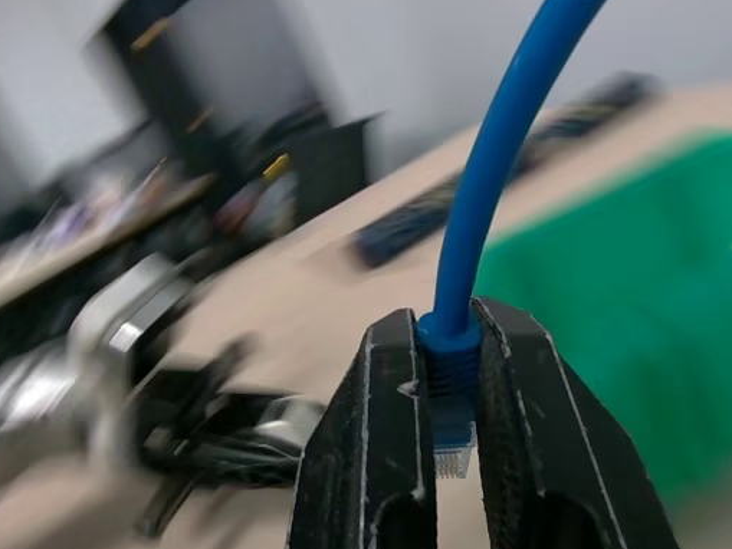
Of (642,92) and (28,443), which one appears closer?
(28,443)

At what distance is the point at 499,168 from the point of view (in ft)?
0.235

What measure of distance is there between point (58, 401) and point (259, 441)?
0.100 m

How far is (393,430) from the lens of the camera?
0.064 metres

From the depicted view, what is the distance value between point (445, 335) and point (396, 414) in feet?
0.072

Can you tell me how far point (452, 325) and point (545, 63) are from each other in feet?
0.125

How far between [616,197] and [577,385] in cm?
22.3

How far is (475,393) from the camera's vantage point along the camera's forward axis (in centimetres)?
8.8

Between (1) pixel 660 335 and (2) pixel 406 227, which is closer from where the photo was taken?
(1) pixel 660 335

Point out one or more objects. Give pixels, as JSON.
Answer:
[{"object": "blue cable", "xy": [492, 153]}]

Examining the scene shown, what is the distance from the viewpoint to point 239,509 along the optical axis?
291 mm

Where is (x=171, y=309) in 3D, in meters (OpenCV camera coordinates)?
(-0.091, 0.017, 0.271)

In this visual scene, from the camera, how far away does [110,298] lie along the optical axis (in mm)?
268

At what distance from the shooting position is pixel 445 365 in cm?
8.5

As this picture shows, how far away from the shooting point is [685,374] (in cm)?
16.6

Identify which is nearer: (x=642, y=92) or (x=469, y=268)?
(x=469, y=268)

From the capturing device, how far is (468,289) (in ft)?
0.266

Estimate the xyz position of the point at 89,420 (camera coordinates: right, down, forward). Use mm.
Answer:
(-134, 71, 281)
